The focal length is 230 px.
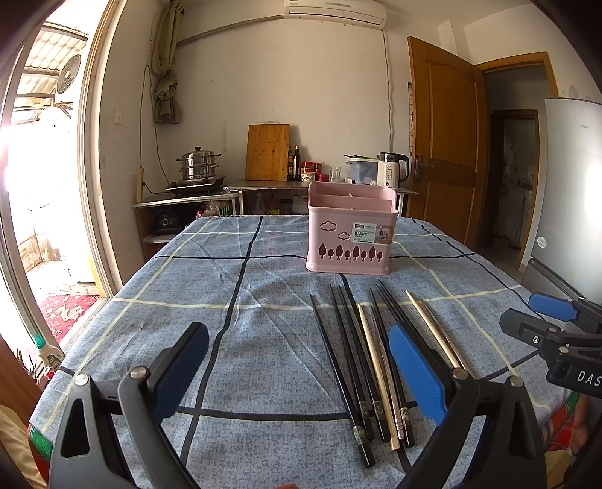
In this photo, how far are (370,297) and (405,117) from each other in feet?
6.198

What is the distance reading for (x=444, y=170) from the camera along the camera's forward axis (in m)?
1.353

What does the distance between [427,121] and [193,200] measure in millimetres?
1631

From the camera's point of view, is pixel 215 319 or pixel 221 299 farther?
pixel 221 299

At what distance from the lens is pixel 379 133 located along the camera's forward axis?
1.566 m

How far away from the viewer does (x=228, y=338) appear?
9.35 inches

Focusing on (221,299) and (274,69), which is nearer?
(221,299)

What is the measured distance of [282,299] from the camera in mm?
308

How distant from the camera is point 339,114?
1503 millimetres

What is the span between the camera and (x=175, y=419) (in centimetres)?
13.6

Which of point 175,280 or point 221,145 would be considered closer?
point 175,280

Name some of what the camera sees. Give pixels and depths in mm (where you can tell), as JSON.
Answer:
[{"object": "fridge", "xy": [572, 188]}, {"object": "pink divided utensil basket", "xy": [352, 233], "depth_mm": 361}, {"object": "wooden door", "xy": [444, 151], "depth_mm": 1292}, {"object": "glass door", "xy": [38, 188]}, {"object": "steamer pot", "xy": [198, 166], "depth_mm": 1297}, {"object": "blue checked tablecloth", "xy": [188, 286], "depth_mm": 332}]

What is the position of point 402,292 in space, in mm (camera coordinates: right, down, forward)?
(161, 51, 327)

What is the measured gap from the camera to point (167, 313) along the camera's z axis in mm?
269

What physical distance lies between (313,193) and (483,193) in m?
1.901

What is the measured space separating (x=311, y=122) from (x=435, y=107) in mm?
947

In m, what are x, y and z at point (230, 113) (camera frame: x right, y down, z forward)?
(-0.506, -1.101, 1.459)

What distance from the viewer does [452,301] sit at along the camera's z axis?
0.290 metres
